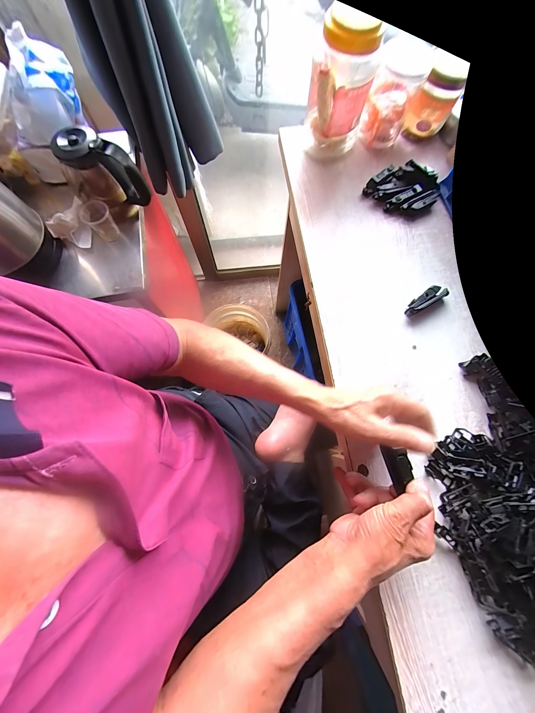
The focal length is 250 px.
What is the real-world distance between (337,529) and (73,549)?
9.59 inches

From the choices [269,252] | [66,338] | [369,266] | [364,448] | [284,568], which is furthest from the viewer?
[269,252]

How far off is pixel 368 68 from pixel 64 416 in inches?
22.81

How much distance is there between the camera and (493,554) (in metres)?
0.293

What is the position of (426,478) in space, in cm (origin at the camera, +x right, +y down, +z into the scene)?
(21.8, 16.7, 34.1)

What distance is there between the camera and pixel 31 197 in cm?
56.4

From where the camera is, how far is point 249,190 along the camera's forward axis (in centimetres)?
108.8

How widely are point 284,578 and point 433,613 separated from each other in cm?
19.8

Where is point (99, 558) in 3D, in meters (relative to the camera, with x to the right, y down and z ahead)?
(-0.110, 0.132, 0.162)

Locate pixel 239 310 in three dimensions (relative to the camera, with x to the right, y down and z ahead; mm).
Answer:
(-113, -185, 1011)

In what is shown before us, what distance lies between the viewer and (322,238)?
430 millimetres

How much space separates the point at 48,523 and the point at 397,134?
0.724m

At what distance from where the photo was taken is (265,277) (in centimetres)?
126.3

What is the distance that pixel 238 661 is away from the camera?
221 millimetres

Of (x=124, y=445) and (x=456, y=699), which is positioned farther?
(x=456, y=699)

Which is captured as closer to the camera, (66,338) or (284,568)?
(66,338)

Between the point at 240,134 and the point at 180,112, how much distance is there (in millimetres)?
1319

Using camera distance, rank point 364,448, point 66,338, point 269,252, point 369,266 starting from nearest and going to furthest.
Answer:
point 66,338
point 364,448
point 369,266
point 269,252

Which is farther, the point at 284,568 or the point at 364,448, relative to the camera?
the point at 364,448

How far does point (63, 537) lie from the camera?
5.87 inches

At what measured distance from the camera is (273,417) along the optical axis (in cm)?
54.2

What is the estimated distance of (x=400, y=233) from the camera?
44.2 cm

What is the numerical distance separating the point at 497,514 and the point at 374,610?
0.296 meters
